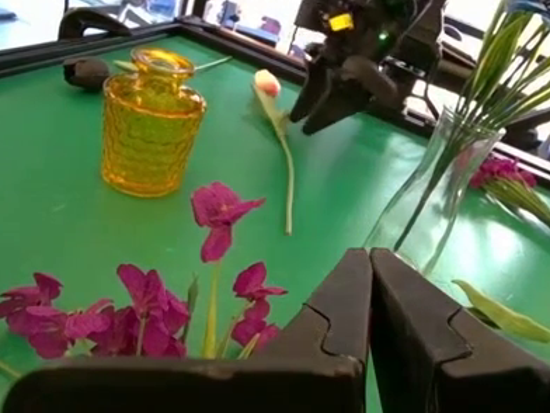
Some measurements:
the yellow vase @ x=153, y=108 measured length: 4.4in
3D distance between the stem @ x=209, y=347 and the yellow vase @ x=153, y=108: 6.7in
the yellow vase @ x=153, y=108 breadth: 2.6in
